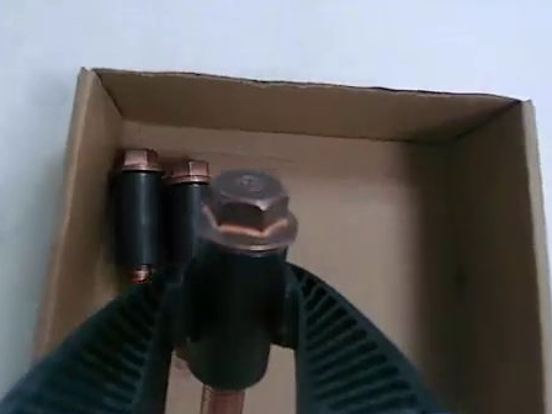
Q1. How far back from the lens is the cardboard box at (x=487, y=260), in millimeters? Just the number.
A1. 208

Q2. Which would the camera see as farther away: the spot at pixel (x=426, y=15) or the spot at pixel (x=345, y=375)?
A2. spot at pixel (x=426, y=15)

Q3. The spot at pixel (x=217, y=349) closer than the spot at pixel (x=304, y=173)? Reply YES or NO.
A3. YES

Q4. what's the real distance the spot at pixel (x=304, y=173) to the cardboard box at (x=487, y=260)
(in millimeters) Just the number.
A4. 76

Q5. Estimate, in the real 3D scene, the distance from the spot at pixel (x=426, y=15) to the spot at pixel (x=217, y=349). (in millimeters) Just the number.
A5. 190

Q6. Is the distance from the camera to the spot at pixel (x=202, y=250) greater than the distance to the spot at pixel (x=325, y=72)? Reply YES or NO.
A6. NO

Q7. What depth would a depth sensor at the camera report for the spot at pixel (x=369, y=327), in millimeters? Just the number.
A7. 107

Q8. How much distance lies between the spot at pixel (x=345, y=375) and the spot at pixel (x=325, y=72), point to point, in millimeters? Just the number.
A8. 170

